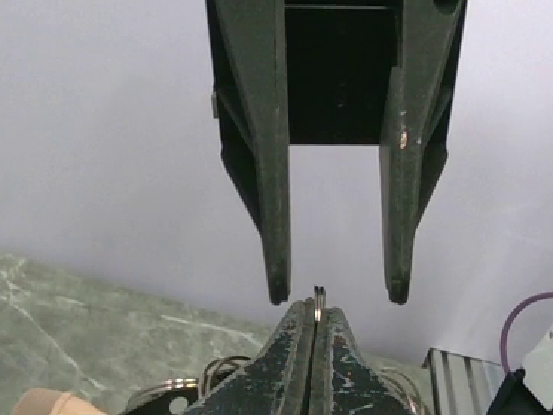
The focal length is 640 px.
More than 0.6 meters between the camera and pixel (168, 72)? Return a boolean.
true
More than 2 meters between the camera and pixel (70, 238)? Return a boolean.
false
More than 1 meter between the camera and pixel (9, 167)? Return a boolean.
false
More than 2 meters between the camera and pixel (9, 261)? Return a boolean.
false
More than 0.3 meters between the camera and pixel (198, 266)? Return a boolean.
true
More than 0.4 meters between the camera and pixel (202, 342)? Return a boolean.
true
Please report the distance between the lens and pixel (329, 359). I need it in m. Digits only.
0.105
